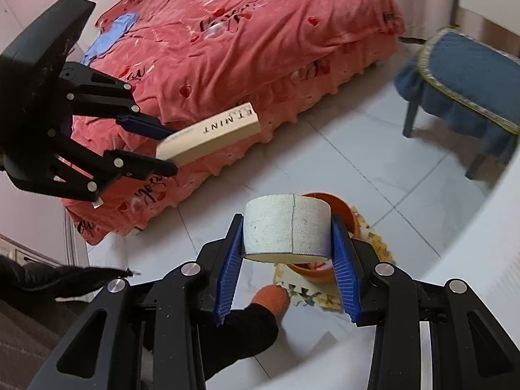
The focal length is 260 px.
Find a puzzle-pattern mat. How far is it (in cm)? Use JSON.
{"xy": [319, 295], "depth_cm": 76.1}
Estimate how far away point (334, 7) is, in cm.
88.3
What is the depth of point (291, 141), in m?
1.196
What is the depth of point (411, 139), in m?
1.045
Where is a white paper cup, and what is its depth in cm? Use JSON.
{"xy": [287, 229], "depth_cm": 9.9}
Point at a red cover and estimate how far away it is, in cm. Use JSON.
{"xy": [235, 19], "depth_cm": 86.4}
